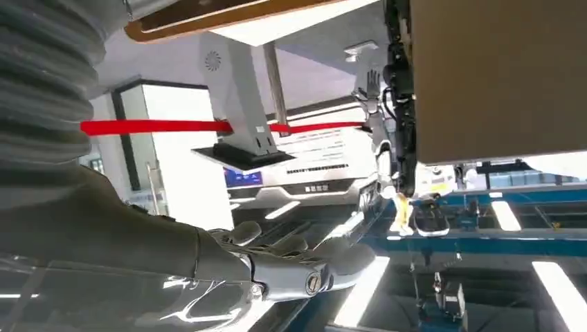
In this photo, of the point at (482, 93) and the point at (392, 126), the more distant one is the point at (392, 126).
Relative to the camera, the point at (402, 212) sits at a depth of 6.7 feet.
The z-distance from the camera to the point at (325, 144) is 26.6 feet.
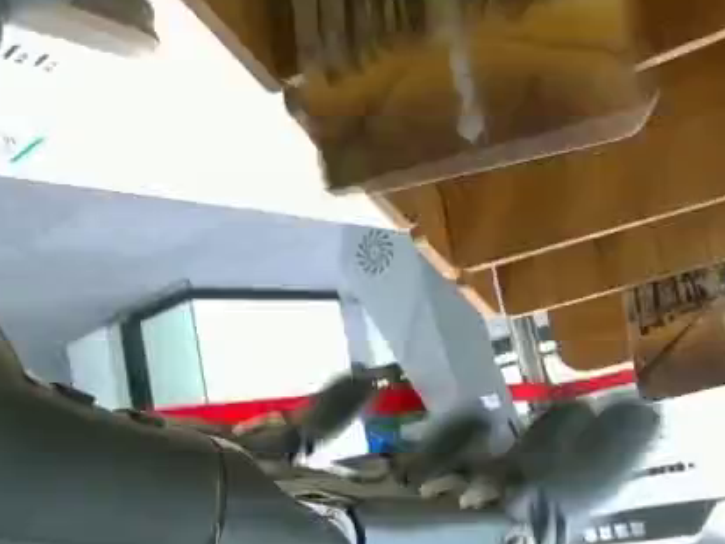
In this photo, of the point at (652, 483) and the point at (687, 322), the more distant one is the point at (652, 483).
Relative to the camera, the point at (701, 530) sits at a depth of 23.3 feet.
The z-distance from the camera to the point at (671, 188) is 0.6 feet.
